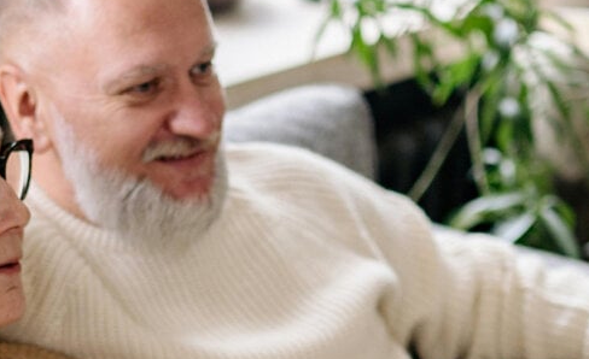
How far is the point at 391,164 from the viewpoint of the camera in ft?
8.28

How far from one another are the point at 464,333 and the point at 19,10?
2.53 feet

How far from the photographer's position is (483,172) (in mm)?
2336

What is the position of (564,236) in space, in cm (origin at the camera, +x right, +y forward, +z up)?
(49, 215, -11)

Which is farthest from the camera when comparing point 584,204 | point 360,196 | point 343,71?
point 584,204

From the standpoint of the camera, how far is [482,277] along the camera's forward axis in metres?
1.66

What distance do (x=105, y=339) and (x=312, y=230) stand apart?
1.21 feet

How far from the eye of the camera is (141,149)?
4.29 ft

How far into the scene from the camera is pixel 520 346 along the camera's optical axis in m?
1.67

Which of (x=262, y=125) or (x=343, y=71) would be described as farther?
(x=343, y=71)

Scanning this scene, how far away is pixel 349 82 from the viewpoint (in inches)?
91.0

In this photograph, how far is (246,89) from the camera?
204 cm

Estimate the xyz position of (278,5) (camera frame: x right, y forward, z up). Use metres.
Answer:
(-0.04, 2.62, 0.39)

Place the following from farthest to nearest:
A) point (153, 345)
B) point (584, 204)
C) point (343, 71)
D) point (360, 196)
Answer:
1. point (584, 204)
2. point (343, 71)
3. point (360, 196)
4. point (153, 345)

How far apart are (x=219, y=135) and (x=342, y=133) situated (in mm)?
500

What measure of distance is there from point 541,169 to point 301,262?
960mm

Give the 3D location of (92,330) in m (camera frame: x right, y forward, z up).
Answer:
(-0.22, 1.25, -0.17)

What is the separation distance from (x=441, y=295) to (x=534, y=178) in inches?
26.6

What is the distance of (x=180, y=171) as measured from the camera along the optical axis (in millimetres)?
1329

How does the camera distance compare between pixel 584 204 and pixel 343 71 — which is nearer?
pixel 343 71

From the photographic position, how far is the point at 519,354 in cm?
168

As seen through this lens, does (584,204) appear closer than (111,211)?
No

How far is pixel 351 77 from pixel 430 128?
0.34 metres
